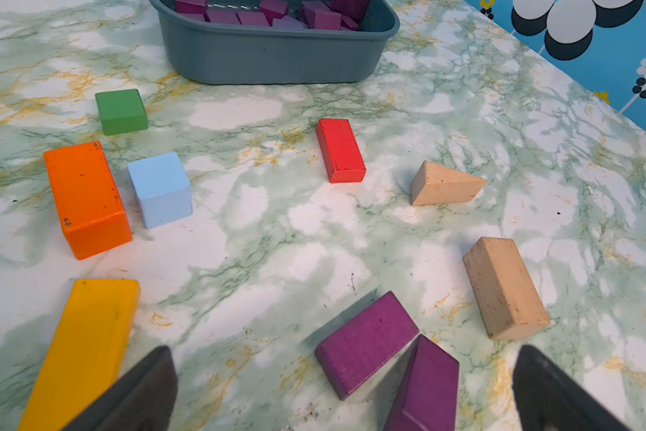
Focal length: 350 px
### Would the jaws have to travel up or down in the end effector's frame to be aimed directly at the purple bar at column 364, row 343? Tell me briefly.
You'd move down.

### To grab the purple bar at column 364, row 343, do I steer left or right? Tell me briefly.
Right for the purple bar at column 364, row 343.

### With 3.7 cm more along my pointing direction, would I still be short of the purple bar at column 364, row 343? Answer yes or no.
yes

